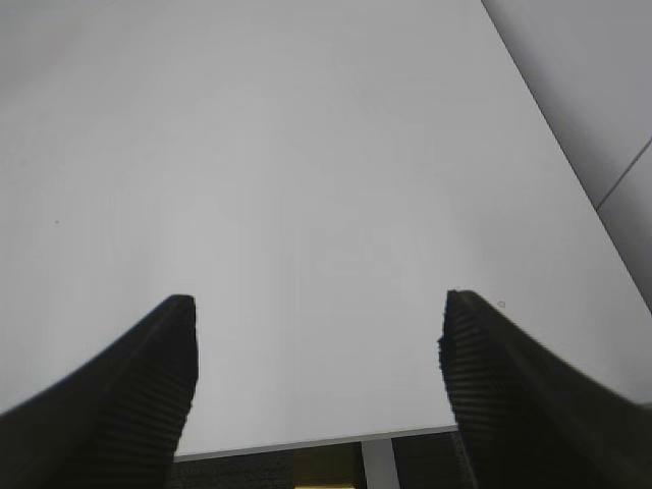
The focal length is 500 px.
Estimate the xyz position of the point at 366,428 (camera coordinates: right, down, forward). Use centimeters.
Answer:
(2.5, 13.5, 33.5)

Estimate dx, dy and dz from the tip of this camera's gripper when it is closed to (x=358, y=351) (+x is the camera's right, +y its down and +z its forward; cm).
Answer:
(2.3, 6.6, 24.4)

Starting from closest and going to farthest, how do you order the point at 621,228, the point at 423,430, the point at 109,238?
the point at 423,430
the point at 109,238
the point at 621,228

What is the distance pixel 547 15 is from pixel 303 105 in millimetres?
289

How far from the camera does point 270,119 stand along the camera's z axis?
49.9cm

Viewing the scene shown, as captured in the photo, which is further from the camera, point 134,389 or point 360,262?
point 360,262

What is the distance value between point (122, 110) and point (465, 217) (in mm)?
342

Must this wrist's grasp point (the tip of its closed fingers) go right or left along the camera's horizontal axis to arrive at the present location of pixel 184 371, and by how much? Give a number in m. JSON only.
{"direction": "left", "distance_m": 0.030}

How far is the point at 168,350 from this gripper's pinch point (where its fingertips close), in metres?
0.038

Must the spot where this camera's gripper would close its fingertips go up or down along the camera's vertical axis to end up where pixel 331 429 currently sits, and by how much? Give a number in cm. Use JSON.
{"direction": "down", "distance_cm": 11.0}

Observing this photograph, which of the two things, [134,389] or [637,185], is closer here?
[134,389]

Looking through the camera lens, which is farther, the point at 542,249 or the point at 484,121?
the point at 484,121

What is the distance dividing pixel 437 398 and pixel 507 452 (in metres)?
0.278

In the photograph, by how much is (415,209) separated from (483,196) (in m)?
0.067

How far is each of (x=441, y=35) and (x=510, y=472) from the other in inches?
23.33

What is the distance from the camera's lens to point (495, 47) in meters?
0.594

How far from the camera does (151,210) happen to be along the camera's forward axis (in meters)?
0.426

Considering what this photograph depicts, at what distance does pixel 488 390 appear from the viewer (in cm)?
9.5

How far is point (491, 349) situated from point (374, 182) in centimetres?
37.2

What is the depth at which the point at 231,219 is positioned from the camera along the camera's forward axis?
0.426 m

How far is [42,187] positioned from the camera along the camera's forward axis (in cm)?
43.2

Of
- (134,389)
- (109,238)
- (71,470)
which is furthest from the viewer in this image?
(109,238)

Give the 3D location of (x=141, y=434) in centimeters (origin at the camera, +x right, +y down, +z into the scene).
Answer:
(-3.2, 3.6, 8.6)

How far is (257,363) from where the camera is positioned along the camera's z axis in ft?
1.165

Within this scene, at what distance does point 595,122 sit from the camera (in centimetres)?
48.8

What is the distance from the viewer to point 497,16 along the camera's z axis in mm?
659

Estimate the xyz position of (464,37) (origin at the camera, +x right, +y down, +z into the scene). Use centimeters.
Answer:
(16.2, -22.6, 60.3)
